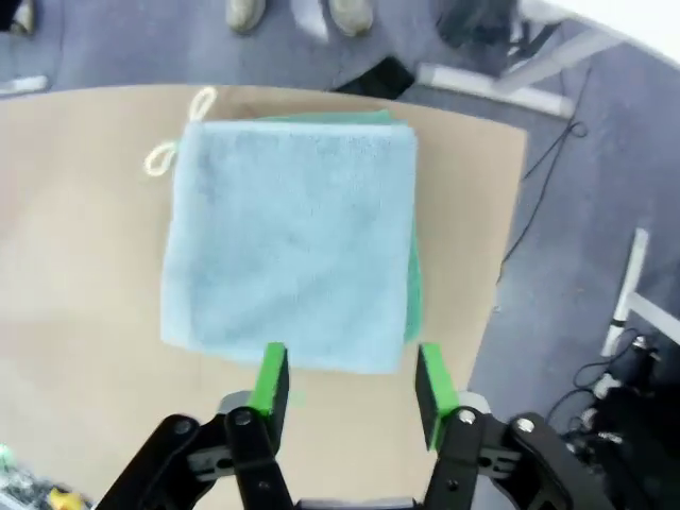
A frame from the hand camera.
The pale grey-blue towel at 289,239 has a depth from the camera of eleven inches.
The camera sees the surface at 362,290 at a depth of eleven inches.
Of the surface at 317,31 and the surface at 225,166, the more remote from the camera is the surface at 317,31.
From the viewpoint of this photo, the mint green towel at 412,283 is eleven inches away.
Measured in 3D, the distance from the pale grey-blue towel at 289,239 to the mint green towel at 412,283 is four inches.
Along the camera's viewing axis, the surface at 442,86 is forty inches out.
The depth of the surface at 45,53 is forty-three inches.
